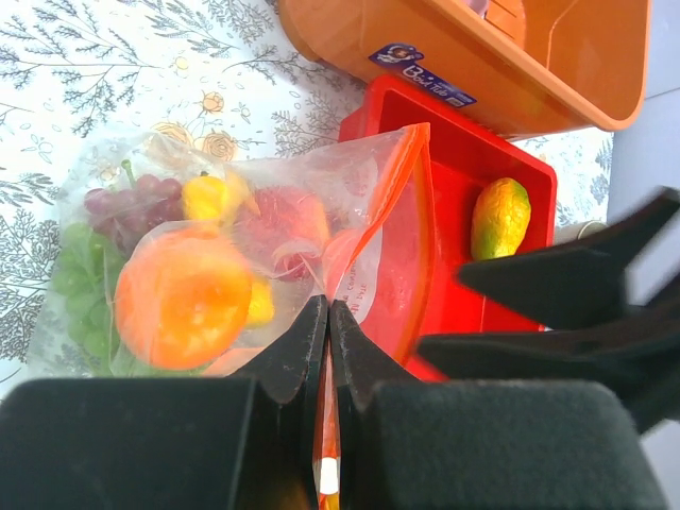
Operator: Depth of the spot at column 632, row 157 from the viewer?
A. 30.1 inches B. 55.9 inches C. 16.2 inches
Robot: A
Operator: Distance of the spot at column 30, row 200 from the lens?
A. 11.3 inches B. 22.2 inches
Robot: A
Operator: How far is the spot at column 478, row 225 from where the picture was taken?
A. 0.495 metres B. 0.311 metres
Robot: A
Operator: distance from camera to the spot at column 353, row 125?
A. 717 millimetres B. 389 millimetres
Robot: B
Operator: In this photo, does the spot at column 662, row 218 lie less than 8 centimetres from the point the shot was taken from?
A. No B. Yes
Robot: A
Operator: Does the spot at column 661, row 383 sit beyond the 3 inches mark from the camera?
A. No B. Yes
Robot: B
